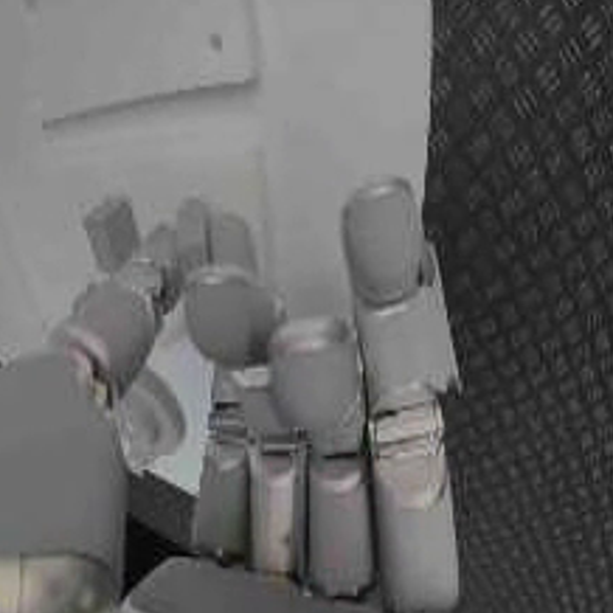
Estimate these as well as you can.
* **the surface at [470, 29] depth:** 95 millimeters
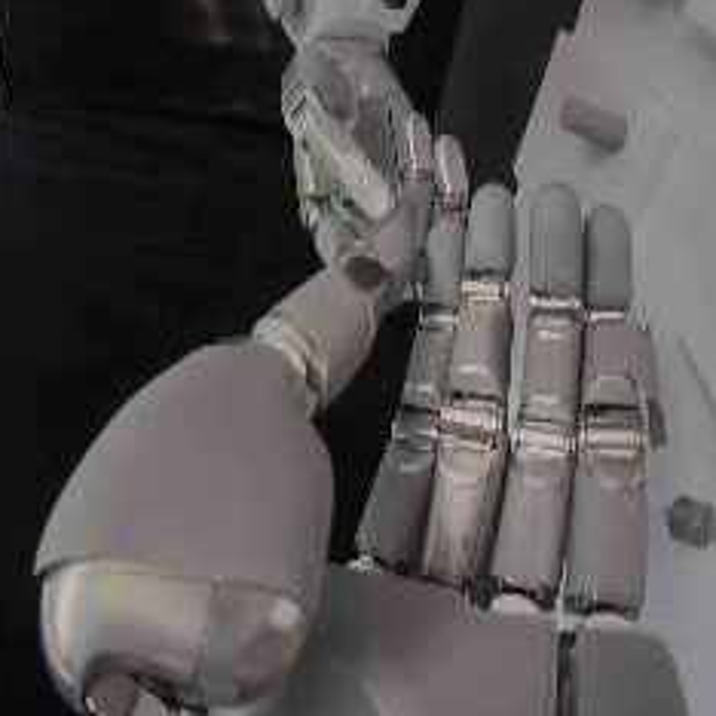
* **the surface at [677, 139] depth:** 159 millimeters
